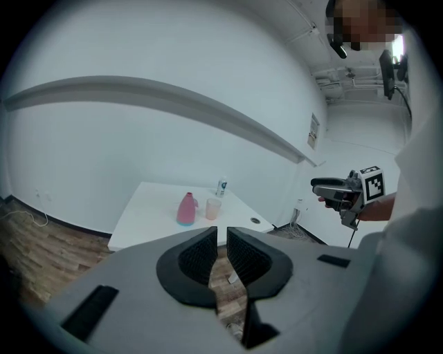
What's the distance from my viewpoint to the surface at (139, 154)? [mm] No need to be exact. 678 mm
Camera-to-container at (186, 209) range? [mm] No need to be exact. 428 mm
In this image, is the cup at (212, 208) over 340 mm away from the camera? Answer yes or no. yes
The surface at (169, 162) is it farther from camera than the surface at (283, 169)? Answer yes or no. no
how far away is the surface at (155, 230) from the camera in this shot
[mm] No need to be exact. 349 mm
